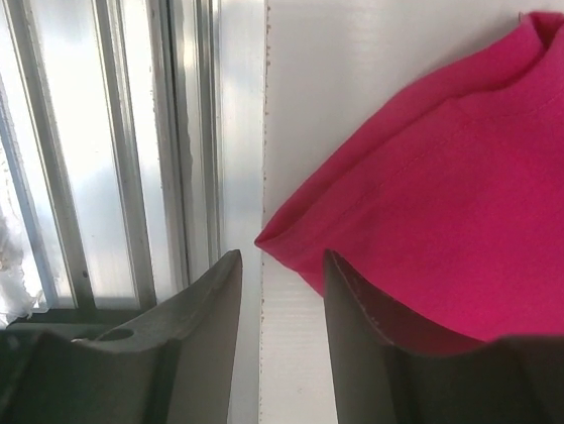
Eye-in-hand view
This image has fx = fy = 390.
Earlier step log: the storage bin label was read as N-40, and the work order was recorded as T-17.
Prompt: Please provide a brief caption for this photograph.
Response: Gripper above a cloth beside metal rails

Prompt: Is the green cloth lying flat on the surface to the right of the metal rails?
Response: The cloth to the right of the rails is not green; it is a deep pinkish red.

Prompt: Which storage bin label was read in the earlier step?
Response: N-40

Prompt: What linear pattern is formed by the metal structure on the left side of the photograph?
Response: It forms long parallel ridges and grooves that alternate between bright and dark bands.

Prompt: Work out how far point 376,75 is from the camera's viewpoint. (in centimeters)
Response: 14.8 centimeters

